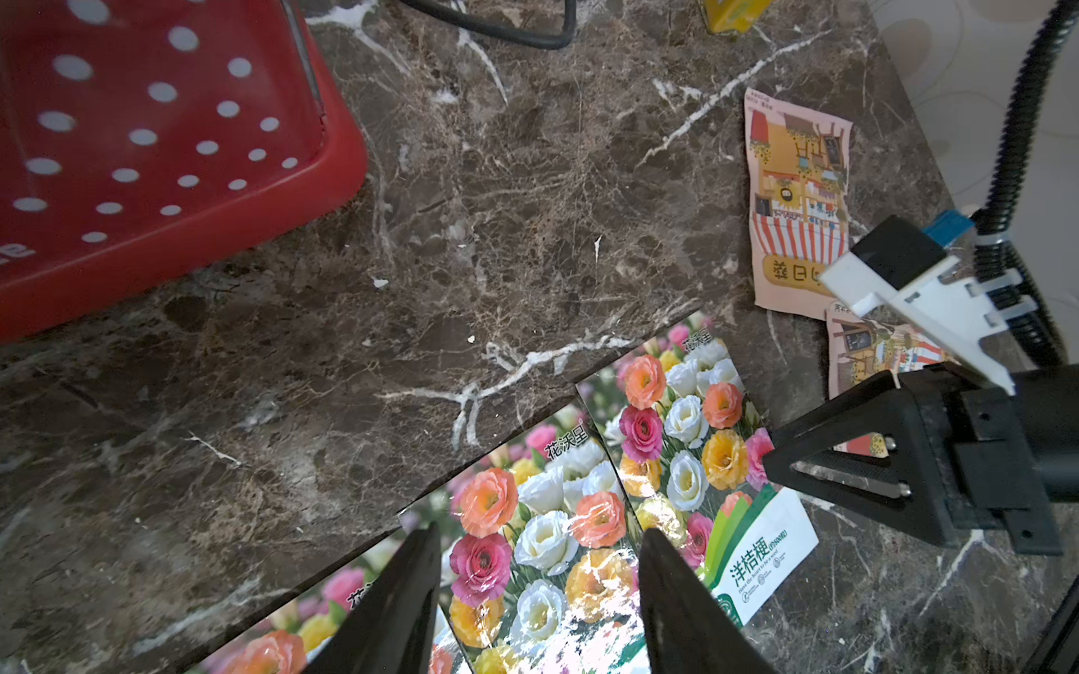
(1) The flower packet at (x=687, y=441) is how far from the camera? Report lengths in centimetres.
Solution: 24.8 centimetres.
